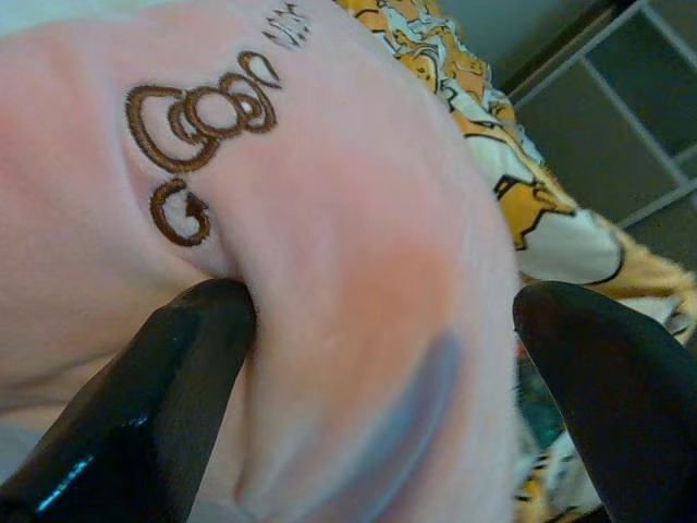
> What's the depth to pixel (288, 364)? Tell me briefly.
The camera is 100 millimetres from pixel (288, 364).
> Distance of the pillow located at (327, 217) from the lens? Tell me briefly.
Looks like 115 millimetres.
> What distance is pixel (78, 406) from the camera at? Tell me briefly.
61 millimetres or so.
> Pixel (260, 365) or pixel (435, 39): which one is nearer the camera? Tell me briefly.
I'd say pixel (260, 365).
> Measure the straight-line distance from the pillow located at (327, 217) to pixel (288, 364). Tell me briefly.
I'd say 39 millimetres.
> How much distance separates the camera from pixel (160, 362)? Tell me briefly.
66 millimetres, roughly.
